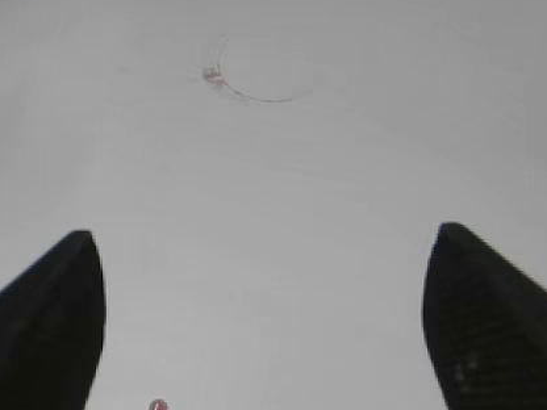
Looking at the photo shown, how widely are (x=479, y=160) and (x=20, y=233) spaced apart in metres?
0.28

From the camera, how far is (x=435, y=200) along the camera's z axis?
0.38 m

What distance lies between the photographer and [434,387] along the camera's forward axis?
324mm

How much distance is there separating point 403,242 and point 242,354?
10.8cm

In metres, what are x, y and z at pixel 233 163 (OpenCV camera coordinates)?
(-0.025, -0.026, 0.400)

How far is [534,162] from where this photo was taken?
39.3cm

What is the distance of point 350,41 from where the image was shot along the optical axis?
45.6 cm

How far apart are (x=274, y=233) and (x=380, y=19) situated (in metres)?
0.20

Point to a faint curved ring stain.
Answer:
(251, 80)

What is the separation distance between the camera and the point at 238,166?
0.40 metres

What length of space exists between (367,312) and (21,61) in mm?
300

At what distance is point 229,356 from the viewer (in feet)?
1.10

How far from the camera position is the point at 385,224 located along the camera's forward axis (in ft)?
1.23

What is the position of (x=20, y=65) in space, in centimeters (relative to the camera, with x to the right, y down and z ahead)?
(-18.0, -10.0, 45.4)

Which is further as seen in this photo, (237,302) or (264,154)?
(264,154)

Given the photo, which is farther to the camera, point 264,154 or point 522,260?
point 264,154

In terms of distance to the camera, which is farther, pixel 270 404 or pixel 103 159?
pixel 103 159

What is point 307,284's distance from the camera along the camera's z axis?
355 millimetres
